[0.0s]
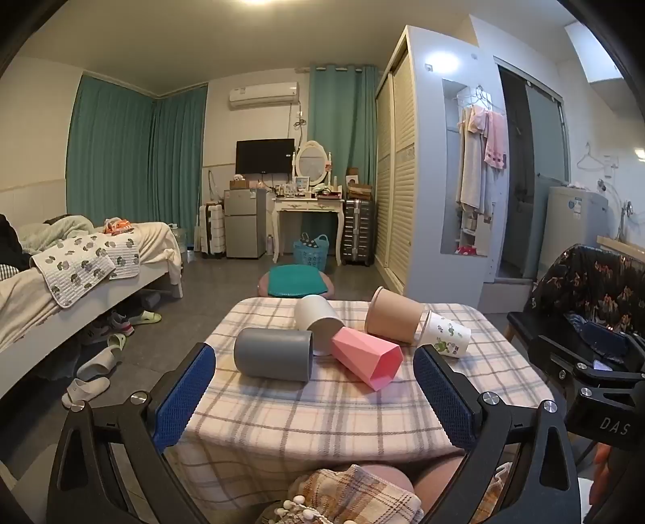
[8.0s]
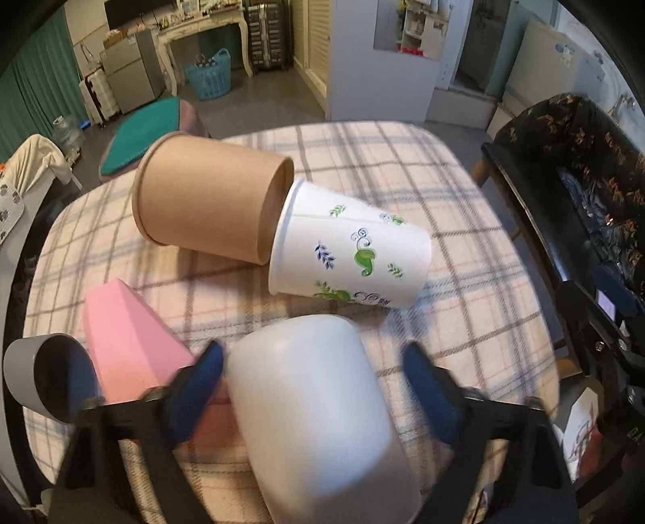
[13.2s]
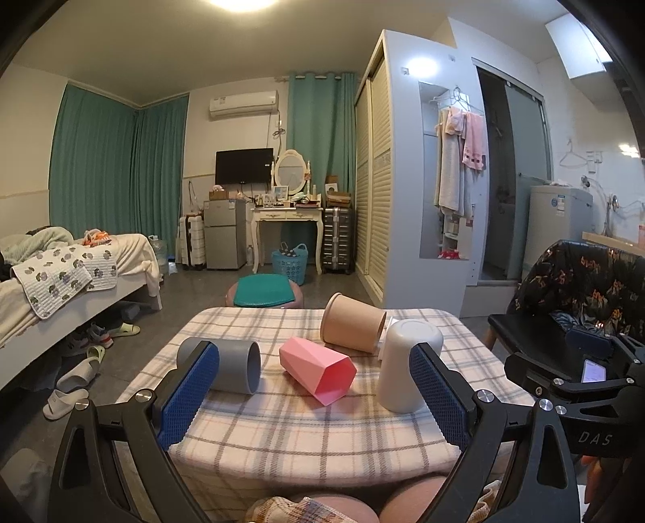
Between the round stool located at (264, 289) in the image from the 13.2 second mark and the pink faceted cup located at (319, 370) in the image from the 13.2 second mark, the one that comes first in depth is the pink faceted cup.
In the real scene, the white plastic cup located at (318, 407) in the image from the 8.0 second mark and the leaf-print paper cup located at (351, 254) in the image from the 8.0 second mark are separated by 2.8in, point to point.
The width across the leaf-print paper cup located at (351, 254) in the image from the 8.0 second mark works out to 2.2in.
